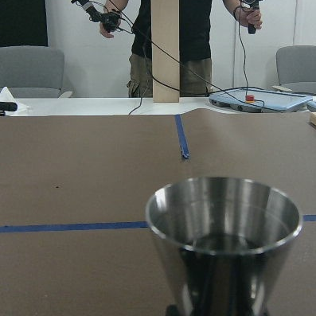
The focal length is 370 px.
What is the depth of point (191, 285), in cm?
15.8
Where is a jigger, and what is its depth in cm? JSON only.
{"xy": [223, 239], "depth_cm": 19.9}
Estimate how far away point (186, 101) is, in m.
1.34
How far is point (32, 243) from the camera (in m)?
0.30
